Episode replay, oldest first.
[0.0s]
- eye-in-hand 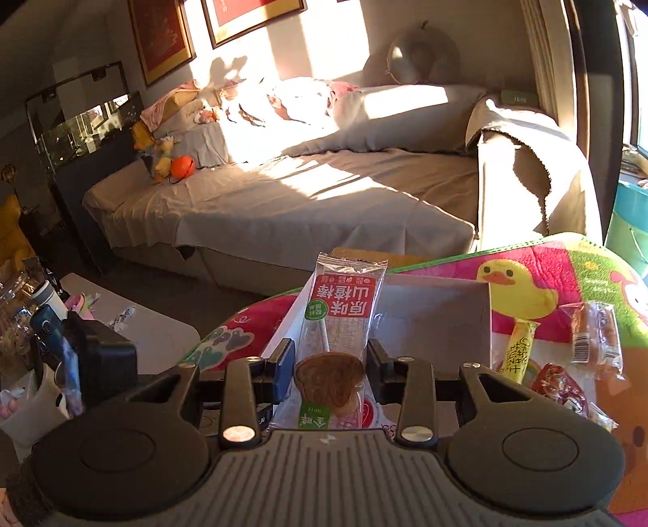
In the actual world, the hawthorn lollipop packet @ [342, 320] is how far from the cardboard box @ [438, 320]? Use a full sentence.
The segment joining the hawthorn lollipop packet @ [342, 320] and the cardboard box @ [438, 320] has a length of 0.229 meters.
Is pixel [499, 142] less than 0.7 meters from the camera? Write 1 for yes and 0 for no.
1
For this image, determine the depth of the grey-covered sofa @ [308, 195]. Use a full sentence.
The grey-covered sofa @ [308, 195] lies at roughly 0.933 meters from the camera.
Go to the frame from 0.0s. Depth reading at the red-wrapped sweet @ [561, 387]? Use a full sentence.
From where the picture was taken, the red-wrapped sweet @ [561, 387] is about 0.206 meters away.
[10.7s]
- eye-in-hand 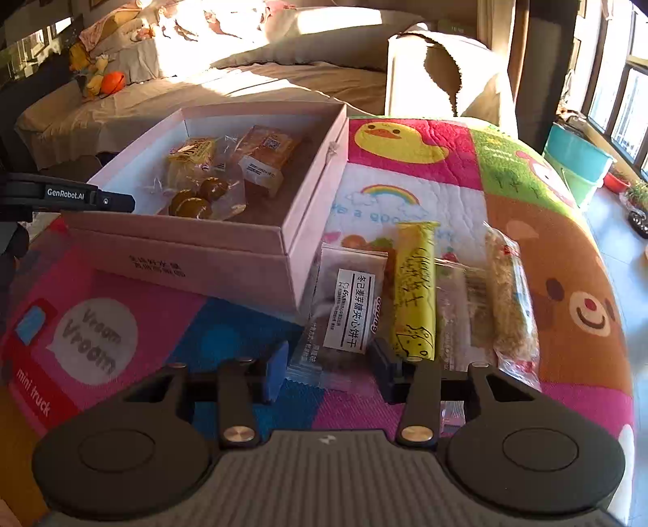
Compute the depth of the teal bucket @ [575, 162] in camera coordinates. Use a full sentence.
The range from the camera to the teal bucket @ [575, 162] is 0.850 meters.
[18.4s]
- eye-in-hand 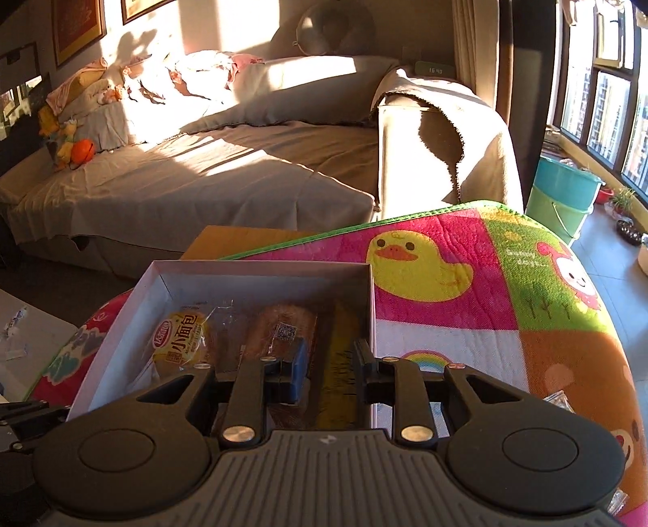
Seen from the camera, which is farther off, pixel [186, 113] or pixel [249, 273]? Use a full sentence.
Of the two, pixel [186, 113] and pixel [249, 273], the farther is pixel [186, 113].
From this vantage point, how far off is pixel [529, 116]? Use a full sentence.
From the viewpoint of this photo, pixel [529, 116] is 0.805 meters away.
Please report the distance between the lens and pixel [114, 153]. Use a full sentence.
In camera coordinates, pixel [114, 153] has a depth of 1.163 meters.
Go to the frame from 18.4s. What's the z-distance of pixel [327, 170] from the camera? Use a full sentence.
Pixel [327, 170] appears at a camera distance of 0.708 meters.
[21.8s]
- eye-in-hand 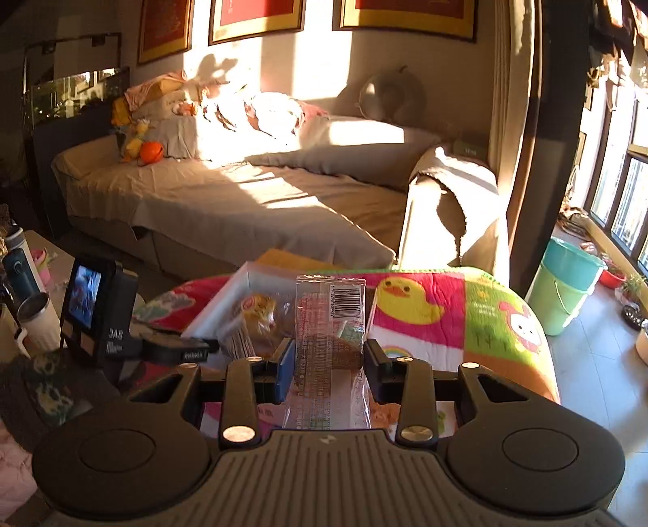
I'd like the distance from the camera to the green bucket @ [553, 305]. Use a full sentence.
The green bucket @ [553, 305] has a depth from the camera of 1.119 meters.
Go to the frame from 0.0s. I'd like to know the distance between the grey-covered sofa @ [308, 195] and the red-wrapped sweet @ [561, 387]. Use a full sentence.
The estimated distance from the red-wrapped sweet @ [561, 387] to the grey-covered sofa @ [308, 195] is 0.857 meters.
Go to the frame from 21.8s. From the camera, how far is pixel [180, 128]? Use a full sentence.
Relative to the camera, pixel [180, 128] sits at a depth of 1.612 meters.
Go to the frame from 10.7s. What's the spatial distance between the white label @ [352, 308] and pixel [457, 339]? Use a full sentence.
Taking depth into account, the white label @ [352, 308] and pixel [457, 339] are 0.068 meters apart.
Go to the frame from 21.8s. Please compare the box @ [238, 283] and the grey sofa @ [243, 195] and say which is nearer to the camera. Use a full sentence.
For the box @ [238, 283] versus the grey sofa @ [243, 195], closer to the camera is the box.
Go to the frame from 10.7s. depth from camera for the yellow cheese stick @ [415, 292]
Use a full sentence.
From where the picture was taken, the yellow cheese stick @ [415, 292] is about 0.167 meters away.
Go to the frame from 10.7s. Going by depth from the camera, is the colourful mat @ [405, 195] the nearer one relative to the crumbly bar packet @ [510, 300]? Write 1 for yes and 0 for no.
0
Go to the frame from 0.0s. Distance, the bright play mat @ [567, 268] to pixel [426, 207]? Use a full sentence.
As the crow flies, the bright play mat @ [567, 268] to pixel [426, 207] is 0.426 meters.
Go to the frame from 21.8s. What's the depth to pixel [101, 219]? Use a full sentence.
Looking through the camera, pixel [101, 219] is about 1.383 meters away.
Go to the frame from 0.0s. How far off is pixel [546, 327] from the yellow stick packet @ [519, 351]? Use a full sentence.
The estimated distance from pixel [546, 327] to the yellow stick packet @ [519, 351] is 0.076 meters.
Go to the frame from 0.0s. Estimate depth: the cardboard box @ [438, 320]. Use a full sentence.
The cardboard box @ [438, 320] sits 0.325 meters from the camera.
